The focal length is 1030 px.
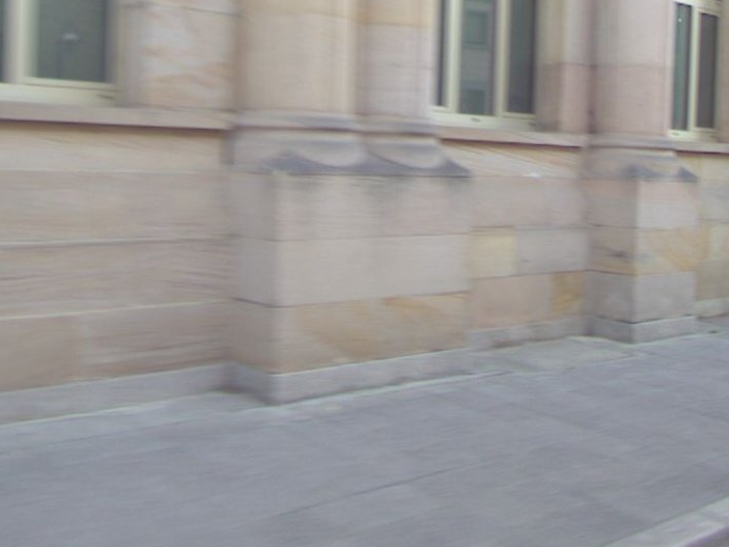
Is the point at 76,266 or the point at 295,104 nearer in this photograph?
the point at 76,266

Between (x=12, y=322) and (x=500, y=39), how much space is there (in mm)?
4530

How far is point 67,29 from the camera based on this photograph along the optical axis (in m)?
5.48

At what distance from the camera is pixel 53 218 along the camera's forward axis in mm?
5065

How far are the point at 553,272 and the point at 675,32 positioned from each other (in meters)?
2.15

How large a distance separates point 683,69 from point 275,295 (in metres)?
5.71

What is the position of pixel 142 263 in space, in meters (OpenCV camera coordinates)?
(-1.19, -0.05, 5.44)

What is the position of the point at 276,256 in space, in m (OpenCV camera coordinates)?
(-0.49, -0.09, 5.63)

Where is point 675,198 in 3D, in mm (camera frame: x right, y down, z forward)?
(2435, -575, 8322)

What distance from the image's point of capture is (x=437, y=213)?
642 cm

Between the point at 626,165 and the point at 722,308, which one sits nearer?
the point at 626,165

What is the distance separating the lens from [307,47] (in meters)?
5.74

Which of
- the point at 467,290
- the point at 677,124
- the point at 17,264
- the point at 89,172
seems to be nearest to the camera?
the point at 17,264

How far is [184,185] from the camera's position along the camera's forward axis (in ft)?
18.6

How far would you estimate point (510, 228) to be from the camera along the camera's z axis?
7.57 meters

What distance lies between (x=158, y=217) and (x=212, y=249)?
0.38 meters

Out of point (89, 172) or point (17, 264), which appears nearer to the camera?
point (17, 264)

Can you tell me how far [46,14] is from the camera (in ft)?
17.6

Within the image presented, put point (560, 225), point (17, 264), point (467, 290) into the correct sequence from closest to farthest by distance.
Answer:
point (17, 264)
point (467, 290)
point (560, 225)

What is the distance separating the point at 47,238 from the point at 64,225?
0.11 m

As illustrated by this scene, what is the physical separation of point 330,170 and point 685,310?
13.2 ft

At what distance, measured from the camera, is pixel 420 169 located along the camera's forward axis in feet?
20.7

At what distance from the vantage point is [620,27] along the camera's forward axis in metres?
8.16
